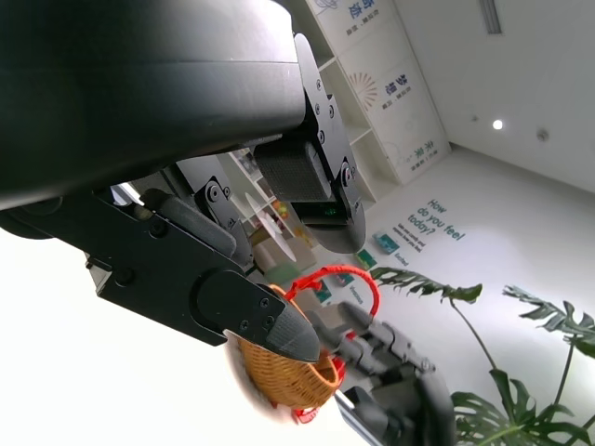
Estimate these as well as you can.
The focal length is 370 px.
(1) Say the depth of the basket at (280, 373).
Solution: 0.46 m
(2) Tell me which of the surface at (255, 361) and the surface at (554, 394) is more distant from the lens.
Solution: the surface at (554, 394)
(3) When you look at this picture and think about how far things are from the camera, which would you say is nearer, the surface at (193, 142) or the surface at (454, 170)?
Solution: the surface at (193, 142)
